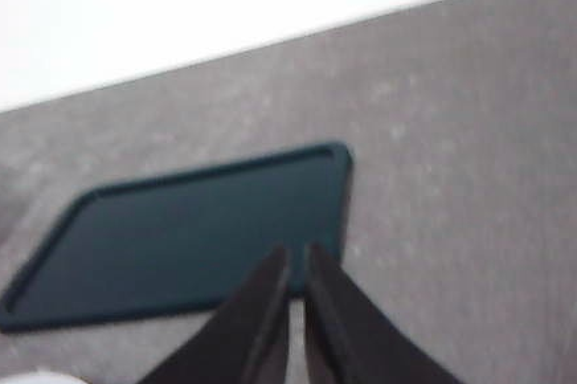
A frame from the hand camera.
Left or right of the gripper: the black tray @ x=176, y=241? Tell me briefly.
The black tray @ x=176, y=241 is positioned to the gripper's left.
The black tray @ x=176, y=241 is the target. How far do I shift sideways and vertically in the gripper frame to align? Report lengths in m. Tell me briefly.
Go 0.088m to the left and 0.174m down.
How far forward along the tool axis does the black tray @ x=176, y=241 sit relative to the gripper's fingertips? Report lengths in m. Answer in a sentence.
The forward offset of the black tray @ x=176, y=241 from the gripper's fingertips along the approach axis is 0.279m.
